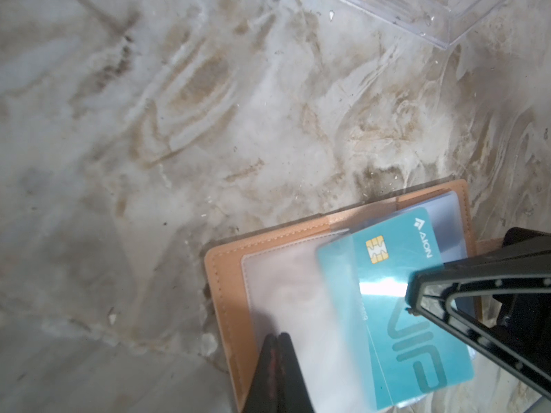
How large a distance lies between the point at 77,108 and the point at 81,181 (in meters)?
0.023

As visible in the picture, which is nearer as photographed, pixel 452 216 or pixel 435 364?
pixel 435 364

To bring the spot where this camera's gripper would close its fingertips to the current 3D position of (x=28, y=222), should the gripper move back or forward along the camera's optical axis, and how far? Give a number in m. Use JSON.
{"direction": "back", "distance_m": 0.018}

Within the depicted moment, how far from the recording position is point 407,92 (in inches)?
5.34

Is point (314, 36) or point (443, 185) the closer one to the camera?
point (314, 36)

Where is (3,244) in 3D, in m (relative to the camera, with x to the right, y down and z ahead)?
(-0.084, 0.011, 0.072)

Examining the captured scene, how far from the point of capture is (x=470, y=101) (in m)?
0.157

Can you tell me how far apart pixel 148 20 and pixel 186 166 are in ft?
0.166

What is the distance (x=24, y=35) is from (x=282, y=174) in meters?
0.094

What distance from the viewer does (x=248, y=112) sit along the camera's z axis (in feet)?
0.331

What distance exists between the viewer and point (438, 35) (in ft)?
0.479

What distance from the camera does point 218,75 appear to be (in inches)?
3.81

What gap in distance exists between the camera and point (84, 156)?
8.0 cm

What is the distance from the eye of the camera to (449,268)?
0.107m

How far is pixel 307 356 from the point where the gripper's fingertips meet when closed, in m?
0.020

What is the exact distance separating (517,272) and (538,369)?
3.9 cm

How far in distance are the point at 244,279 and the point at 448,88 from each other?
16.5 centimetres

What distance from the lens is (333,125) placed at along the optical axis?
117mm

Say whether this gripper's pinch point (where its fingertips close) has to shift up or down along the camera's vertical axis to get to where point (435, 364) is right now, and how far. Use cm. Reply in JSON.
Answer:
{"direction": "down", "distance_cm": 1.9}

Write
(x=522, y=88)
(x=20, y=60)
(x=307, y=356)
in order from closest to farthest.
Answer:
(x=20, y=60) < (x=307, y=356) < (x=522, y=88)

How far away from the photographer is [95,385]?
78 millimetres

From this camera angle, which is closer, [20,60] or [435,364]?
[20,60]

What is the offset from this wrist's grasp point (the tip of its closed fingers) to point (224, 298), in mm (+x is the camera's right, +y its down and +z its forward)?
(-20, -20, 2)

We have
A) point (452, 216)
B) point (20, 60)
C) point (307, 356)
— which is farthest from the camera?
point (452, 216)

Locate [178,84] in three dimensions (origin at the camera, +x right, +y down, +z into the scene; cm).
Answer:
(-3.7, -4.3, 9.1)

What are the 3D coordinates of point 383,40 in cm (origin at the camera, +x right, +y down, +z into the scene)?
(5.9, -8.4, 13.0)

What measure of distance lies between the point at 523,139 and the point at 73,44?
277 millimetres
